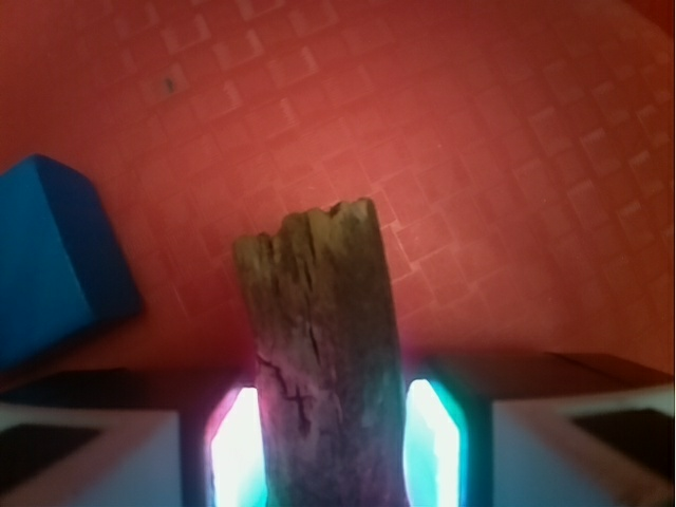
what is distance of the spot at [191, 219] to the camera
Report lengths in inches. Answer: 2.5
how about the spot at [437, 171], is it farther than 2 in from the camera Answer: Yes
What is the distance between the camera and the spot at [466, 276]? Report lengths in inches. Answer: 2.5
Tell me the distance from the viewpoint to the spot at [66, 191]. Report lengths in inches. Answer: 2.2
